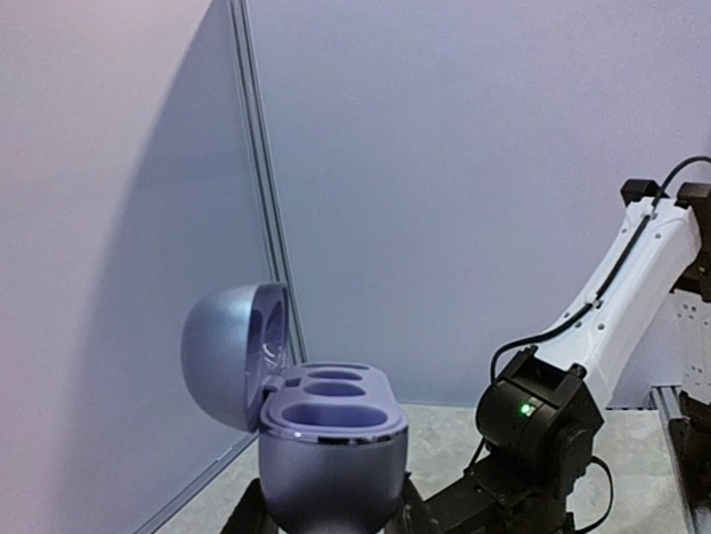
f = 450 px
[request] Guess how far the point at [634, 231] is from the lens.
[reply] Its depth is about 0.32 metres.
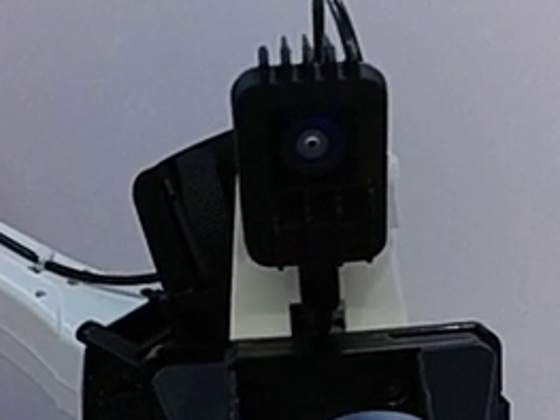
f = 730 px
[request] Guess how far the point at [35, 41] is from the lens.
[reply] Its depth is about 0.60 metres.
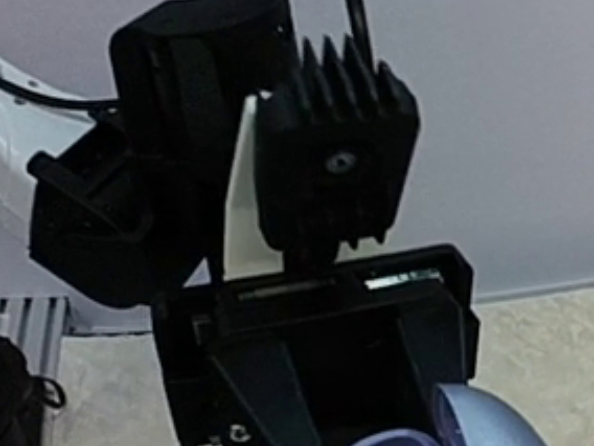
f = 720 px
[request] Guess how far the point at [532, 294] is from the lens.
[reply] Its depth is about 0.81 metres.
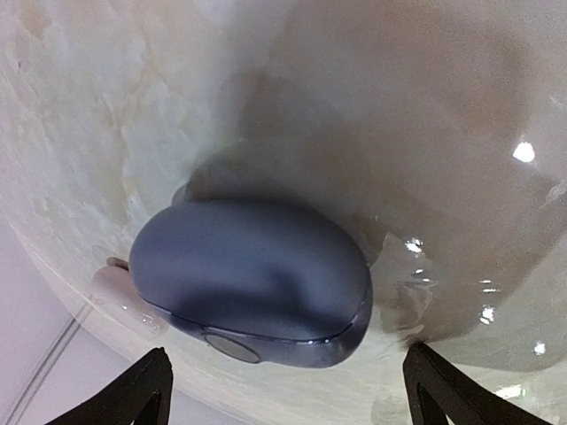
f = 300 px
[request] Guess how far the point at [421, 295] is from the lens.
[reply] Its depth is about 0.07 metres.
